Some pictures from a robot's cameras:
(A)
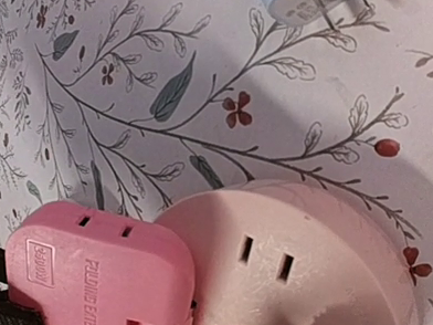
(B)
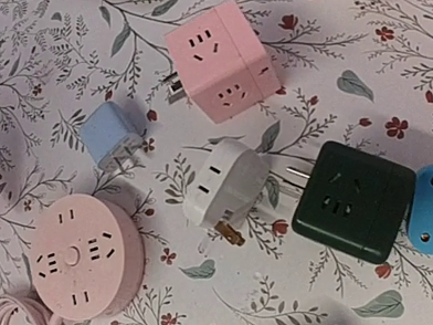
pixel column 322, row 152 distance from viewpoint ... 20.5 centimeters.
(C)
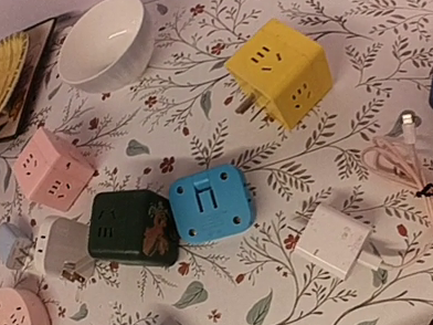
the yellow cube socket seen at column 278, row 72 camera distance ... 27.2 centimeters.
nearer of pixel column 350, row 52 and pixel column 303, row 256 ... Pixel column 303, row 256.
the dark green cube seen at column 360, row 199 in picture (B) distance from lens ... 18.9 centimeters.
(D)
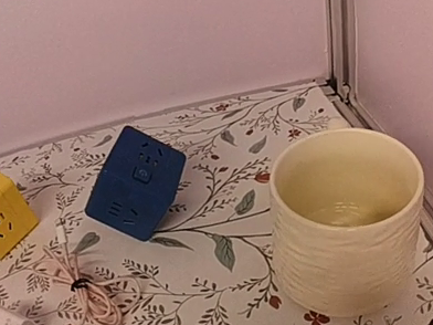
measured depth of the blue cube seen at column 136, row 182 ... 27.1 centimeters.
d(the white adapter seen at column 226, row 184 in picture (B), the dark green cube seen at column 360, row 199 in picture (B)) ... 7.6 centimeters.
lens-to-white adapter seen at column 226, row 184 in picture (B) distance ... 21.5 centimeters.
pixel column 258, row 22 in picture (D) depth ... 45.7 centimeters.
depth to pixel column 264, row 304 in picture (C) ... 27.5 centimeters.
